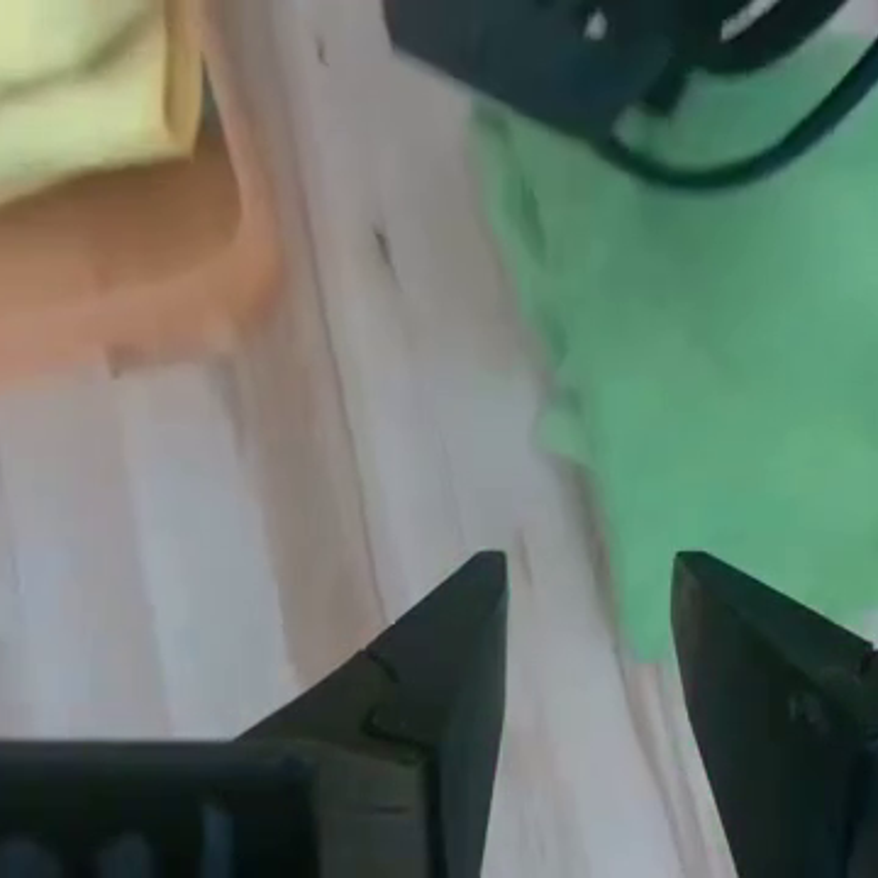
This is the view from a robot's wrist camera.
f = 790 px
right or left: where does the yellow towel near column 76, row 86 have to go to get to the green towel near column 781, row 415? right
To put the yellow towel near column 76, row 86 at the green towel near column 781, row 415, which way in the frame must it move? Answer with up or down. down
